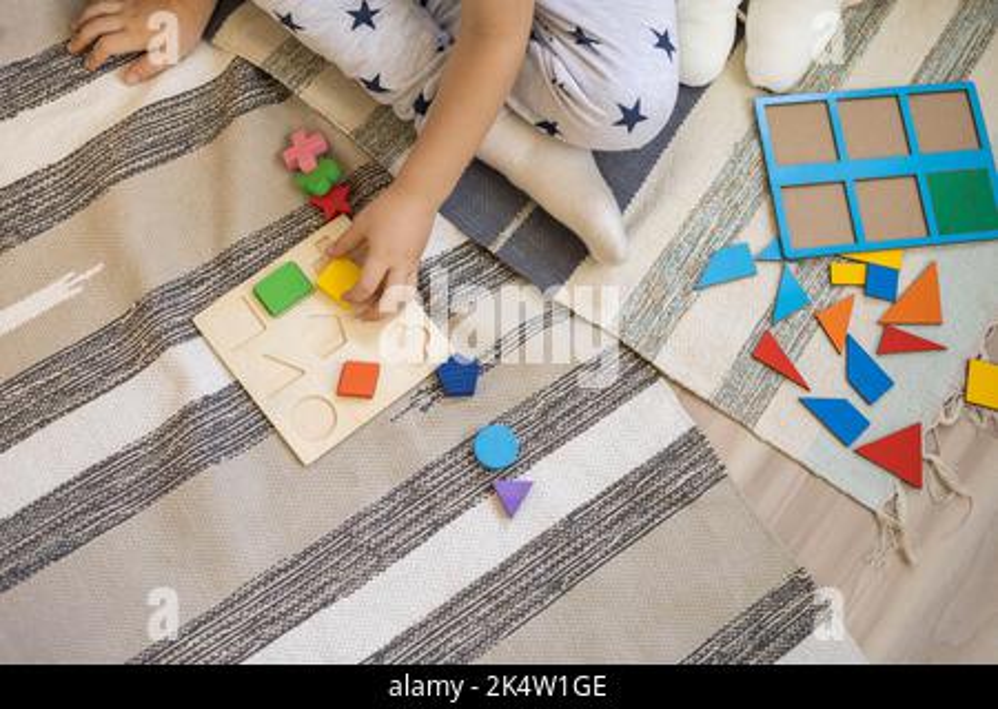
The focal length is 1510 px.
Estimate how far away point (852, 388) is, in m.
1.058
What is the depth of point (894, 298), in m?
1.073
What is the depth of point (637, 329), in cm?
106.9
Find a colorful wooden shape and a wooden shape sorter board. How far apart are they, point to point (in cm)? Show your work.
Colorful wooden shape: at (899, 455), depth: about 104.2 cm
Wooden shape sorter board: at (318, 353), depth: about 105.6 cm
Difference across the image: about 41.0 cm
Depth difference = 105.6 - 104.2 = 1.4 cm
Total distance = sqrt(difference across the image^2 + depth difference^2) = sqrt(41.0^2 + 1.4^2) = 41.0 cm
